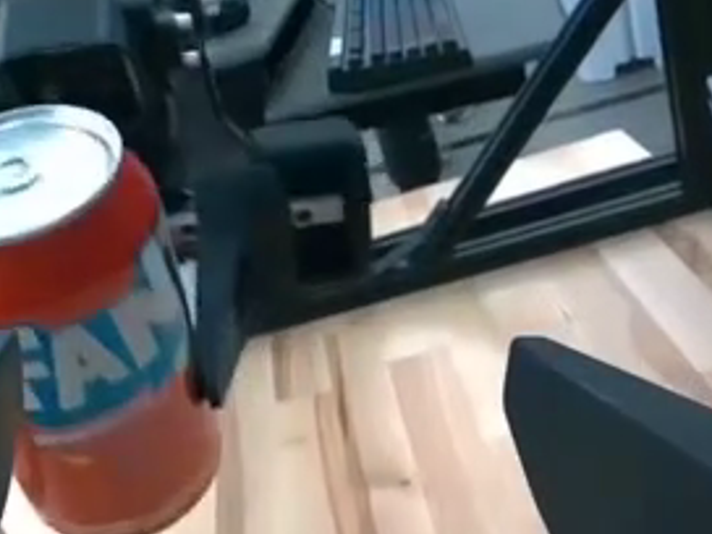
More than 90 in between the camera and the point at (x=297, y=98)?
No.
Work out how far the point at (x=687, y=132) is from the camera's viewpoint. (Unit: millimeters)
Approx. 684 mm.
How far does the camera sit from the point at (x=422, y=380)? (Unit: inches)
Approx. 24 in.
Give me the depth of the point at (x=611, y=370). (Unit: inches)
Approx. 4 in.
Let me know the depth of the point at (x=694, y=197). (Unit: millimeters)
Approx. 710 mm.
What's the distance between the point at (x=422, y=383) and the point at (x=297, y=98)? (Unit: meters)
Approx. 0.49 m.
